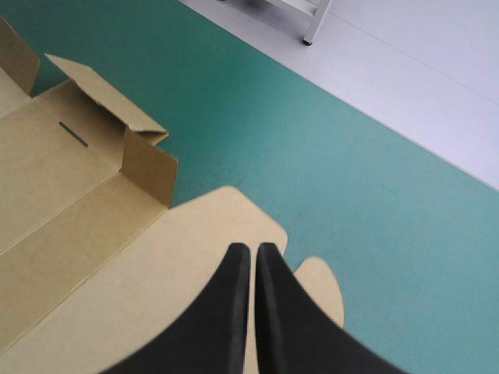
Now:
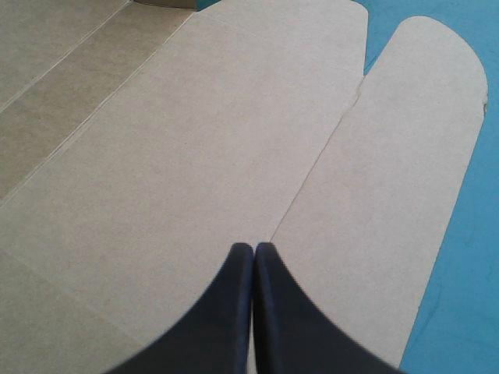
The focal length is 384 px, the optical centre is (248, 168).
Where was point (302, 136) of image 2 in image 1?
hidden
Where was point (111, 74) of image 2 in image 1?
[88, 248]
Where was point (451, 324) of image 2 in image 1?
out of view
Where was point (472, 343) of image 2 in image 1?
out of view
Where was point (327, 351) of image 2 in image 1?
on the gripper
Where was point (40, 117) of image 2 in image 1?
[23, 279]
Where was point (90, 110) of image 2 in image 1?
[64, 282]
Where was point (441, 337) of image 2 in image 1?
out of view
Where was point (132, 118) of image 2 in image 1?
[95, 298]
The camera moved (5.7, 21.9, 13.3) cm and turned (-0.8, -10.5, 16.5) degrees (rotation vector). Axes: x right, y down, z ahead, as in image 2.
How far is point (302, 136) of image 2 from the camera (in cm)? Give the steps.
Match in image 1: hidden, so can't triangulate
Depth: about 31.3 cm
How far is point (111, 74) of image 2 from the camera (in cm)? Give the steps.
Match in image 1: (88, 248)
Lens distortion: small
With the camera's turn undone = (88, 248) rotated by (0.8, 10.5, -16.5) degrees = (191, 269)
Shift in y = 269 - 74 = 195 px
Pixels from centre = 269 - 168 = 101 px
Depth = (focal length * move down - pixels from centre * move ahead) / shift = (384 * 21.9 - 101 * 13.3) / 195 = (8409.6 - 1343.3) / 195 = 7066.3 / 195 = 36.2 cm
